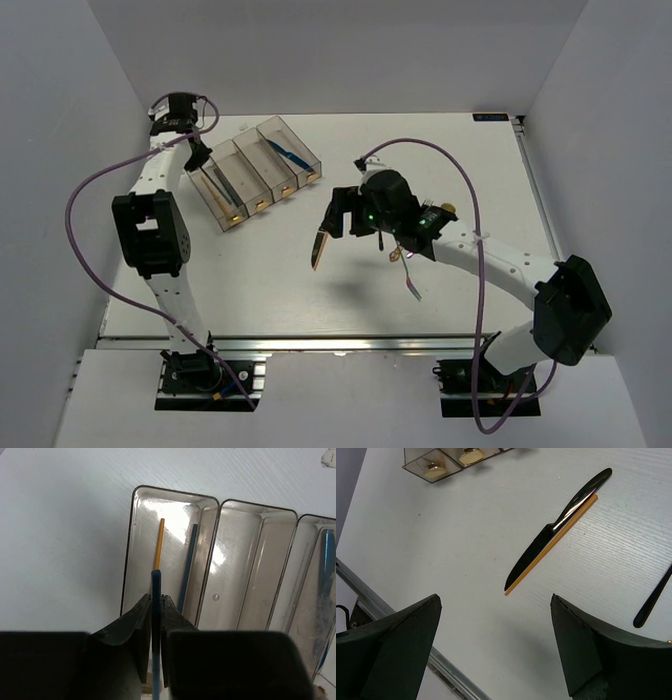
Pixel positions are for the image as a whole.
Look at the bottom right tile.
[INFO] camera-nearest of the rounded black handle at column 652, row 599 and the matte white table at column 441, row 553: rounded black handle
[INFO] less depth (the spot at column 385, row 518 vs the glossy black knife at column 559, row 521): glossy black knife at column 559, row 521
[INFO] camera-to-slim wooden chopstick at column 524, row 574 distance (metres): 0.311
